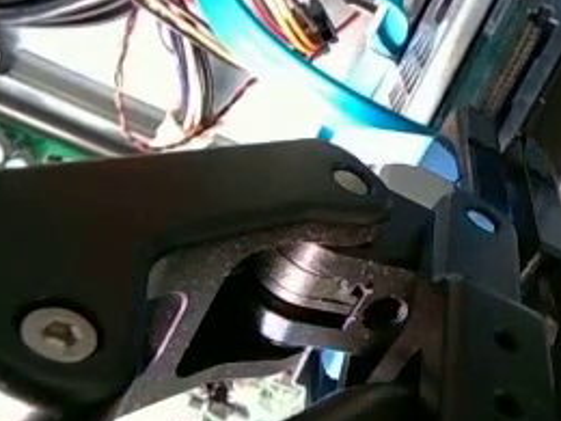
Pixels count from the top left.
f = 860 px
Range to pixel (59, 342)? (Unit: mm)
75 millimeters.
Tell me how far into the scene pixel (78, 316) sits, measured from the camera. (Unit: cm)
I'd say 7.7 centimeters.
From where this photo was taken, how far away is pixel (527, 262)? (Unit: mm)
Pixel (527, 262) sits about 124 millimeters away.
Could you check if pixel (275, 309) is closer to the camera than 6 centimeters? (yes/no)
No
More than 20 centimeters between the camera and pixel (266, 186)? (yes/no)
No
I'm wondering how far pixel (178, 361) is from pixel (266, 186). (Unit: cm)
approx 2.4 centimeters
